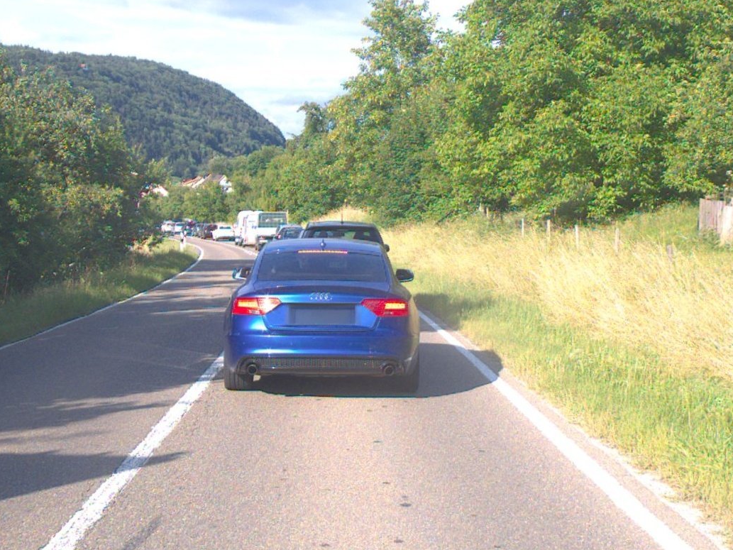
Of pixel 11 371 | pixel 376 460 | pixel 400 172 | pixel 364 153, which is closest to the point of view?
pixel 376 460

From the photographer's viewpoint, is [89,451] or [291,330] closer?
[89,451]

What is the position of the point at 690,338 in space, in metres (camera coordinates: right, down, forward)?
(3.02, 0.56, 10.76)

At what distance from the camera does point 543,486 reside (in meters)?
6.92

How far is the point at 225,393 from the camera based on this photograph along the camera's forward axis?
412 inches

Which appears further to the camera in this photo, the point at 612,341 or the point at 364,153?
the point at 364,153

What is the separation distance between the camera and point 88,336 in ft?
52.0

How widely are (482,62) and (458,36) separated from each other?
179 cm

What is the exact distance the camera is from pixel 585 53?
115ft

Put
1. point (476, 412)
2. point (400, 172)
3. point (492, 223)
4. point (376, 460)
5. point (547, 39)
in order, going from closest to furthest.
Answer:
point (376, 460) < point (476, 412) < point (547, 39) < point (492, 223) < point (400, 172)

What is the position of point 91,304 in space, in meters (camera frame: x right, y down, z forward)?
(-5.07, 0.51, 21.14)

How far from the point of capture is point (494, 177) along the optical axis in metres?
41.7

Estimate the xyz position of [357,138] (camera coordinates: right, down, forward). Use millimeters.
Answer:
(-551, -7674, 67489)

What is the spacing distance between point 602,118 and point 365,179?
3523 cm

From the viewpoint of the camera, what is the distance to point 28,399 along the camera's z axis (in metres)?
9.95

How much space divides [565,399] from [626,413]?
4.20 feet

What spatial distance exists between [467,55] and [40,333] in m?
21.3

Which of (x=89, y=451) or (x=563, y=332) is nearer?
(x=89, y=451)

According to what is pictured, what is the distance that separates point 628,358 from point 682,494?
4.75 meters

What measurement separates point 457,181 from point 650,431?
107 ft

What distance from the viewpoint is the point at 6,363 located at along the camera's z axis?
12565 mm

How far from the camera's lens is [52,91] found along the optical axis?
113 ft

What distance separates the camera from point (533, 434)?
28.5 feet
